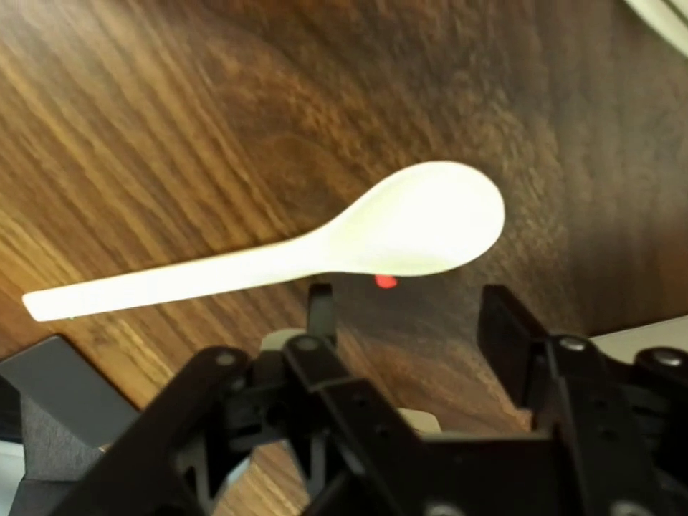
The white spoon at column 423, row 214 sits 0.154 metres from the camera.
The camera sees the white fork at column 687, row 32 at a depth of 0.142 metres.
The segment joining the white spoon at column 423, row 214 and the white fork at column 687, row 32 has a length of 0.081 metres.
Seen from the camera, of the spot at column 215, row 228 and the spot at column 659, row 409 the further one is the spot at column 215, row 228.
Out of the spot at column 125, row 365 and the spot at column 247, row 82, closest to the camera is the spot at column 247, row 82.
